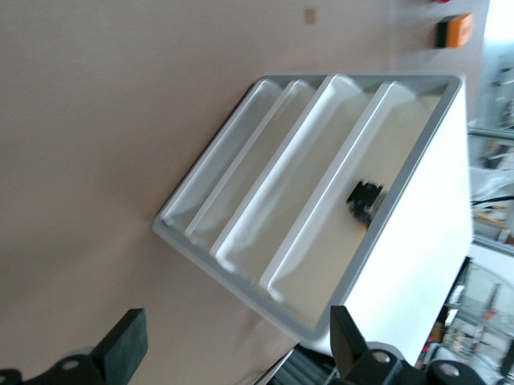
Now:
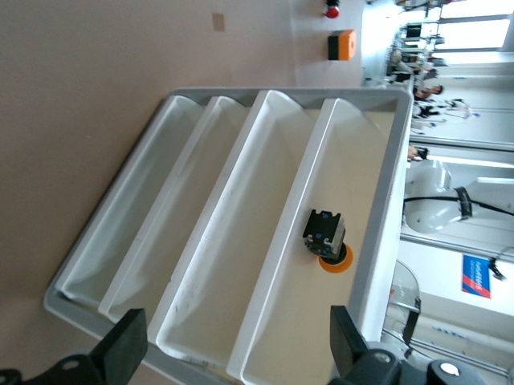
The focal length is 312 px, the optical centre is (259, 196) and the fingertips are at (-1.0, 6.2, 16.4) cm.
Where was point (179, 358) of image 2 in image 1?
[230, 270]
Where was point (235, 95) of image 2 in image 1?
[311, 80]
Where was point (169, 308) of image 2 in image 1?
[228, 235]
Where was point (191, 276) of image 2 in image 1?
[249, 217]
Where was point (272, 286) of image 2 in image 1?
[303, 231]
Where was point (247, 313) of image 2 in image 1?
[282, 246]
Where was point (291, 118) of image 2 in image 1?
[354, 100]
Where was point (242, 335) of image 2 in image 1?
[274, 261]
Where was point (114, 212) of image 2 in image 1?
[205, 168]
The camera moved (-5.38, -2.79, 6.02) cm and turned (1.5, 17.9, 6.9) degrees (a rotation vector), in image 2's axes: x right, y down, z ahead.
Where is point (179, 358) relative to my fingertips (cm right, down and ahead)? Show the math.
In image 1: (230, 270)
Lens distortion: small
Corrected for the turn = (230, 270) rotated by (-1.5, -17.9, -6.9) degrees = (136, 294)
Disparity in y = 294 - 358 = -64 px
Pixels from centre = 294 - 196 = 98 px
Depth = (focal length · move down - pixels from centre · move ahead) / disparity = (312 · (-2.79) - 98 · 6.02) / (-64) = (-870.48 - 589.96) / (-64) = -1460.44 / (-64) = 22.8 cm
Right of the camera ≈ -5.9 cm
Down from the camera ≈ 12.0 cm
From the fingertips = (right, down, depth) - fingertips = (-5.9, 12.0, 22.8) - (-1.0, 6.2, 16.4) = (-4.9, 5.8, 6.4) cm
Would the fingertips close on that exact spot? no
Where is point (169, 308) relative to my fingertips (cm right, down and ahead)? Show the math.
In image 1: (228, 235)
Lens distortion: small
Corrected for the turn = (228, 235) rotated by (-1.5, -17.9, -6.9) degrees = (129, 257)
Disparity in y = 257 - 308 = -51 px
Pixels from centre = 257 - 196 = 61 px
Depth = (focal length · move down - pixels from centre · move ahead) / disparity = (312 · (-2.79) - 61 · 6.02) / (-51) = (-870.48 - 367.22) / (-51) = -1237.7 / (-51) = 24.3 cm
Right of the camera = (x - centre x) · depth / focal length = (169 - 259) · 24.3 / 312 = -7.0 cm
Down from the camera = (y - centre y) · depth / focal length = (308 - 196) · 24.3 / 312 = 8.7 cm
From the fingertips = (right, down, depth) - fingertips = (-7.0, 8.7, 24.3) - (-1.0, 6.2, 16.4) = (-6.0, 2.5, 7.9) cm
Would the fingertips close on that exact spot? no
